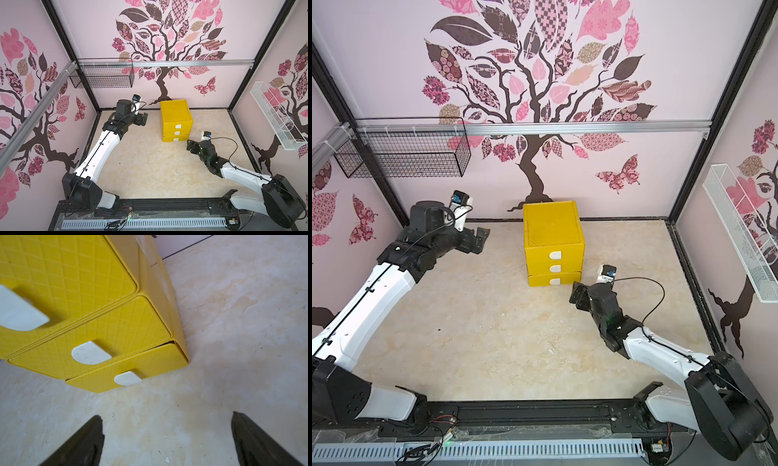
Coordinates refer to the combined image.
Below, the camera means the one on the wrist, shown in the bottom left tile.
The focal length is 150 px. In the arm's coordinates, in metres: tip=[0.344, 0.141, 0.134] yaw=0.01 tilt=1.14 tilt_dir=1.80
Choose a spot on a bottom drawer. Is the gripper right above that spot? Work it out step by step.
Bottom drawer: at (133, 361)
Spot straight below the gripper: (209, 437)
Offset right in the image ~ -0.078 m
Offset up in the image ~ 0.081 m
Image right, in the arm's axes = (cos(yaw), sin(yaw)) = (cos(0.01), sin(0.01)) = (1.000, 0.010)
Image up, in the arm's axes = (-sin(yaw), cos(yaw)) = (-0.010, 1.000)
Move = offset right * image right + offset up * image up = -0.078 * (1.000, 0.010) + 0.081 * (-0.010, 1.000) = (-0.079, 0.080) m
Target = tip + move = (0.344, 0.141) + (-0.079, 0.080) = (0.265, 0.221) m
Distance to move = sqrt((-0.079)**2 + 0.080**2) = 0.112 m
Lined up (within 0.02 m)? 0.112 >= 0.02, so no
